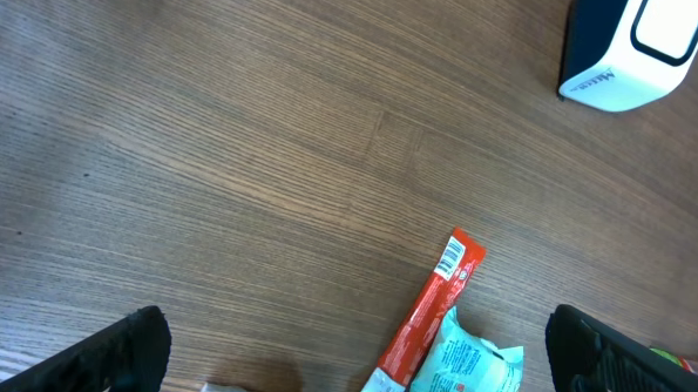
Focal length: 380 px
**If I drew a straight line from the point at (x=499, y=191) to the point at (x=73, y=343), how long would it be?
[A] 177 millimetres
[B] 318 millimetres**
[B] 318 millimetres

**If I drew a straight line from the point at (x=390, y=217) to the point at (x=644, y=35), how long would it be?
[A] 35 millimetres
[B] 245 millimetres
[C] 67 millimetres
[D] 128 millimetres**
[B] 245 millimetres

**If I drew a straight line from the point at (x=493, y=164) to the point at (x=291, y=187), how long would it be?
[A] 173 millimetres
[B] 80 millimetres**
[A] 173 millimetres

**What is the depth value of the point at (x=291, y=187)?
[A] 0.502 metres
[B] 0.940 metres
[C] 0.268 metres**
[C] 0.268 metres

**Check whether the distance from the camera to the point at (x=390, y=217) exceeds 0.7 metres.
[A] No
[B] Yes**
[A] No

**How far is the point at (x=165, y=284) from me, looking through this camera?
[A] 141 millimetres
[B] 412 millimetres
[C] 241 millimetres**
[C] 241 millimetres

